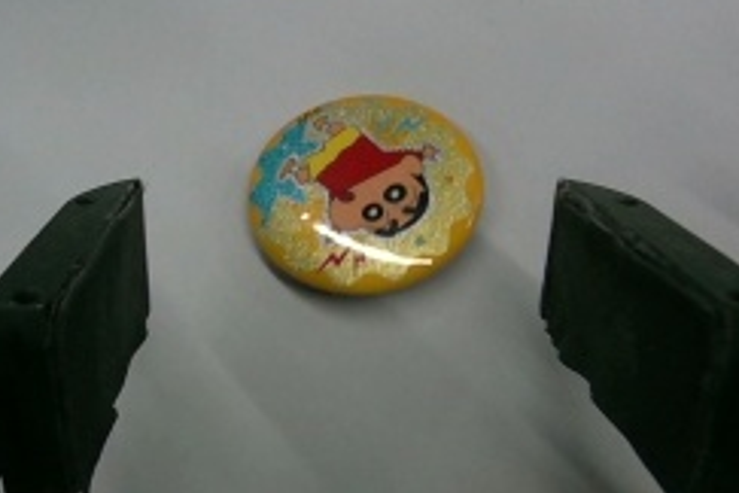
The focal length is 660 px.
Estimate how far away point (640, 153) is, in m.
0.128
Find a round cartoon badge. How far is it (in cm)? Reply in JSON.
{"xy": [366, 184], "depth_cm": 12.2}
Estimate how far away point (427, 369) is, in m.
0.112
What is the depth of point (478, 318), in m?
0.115
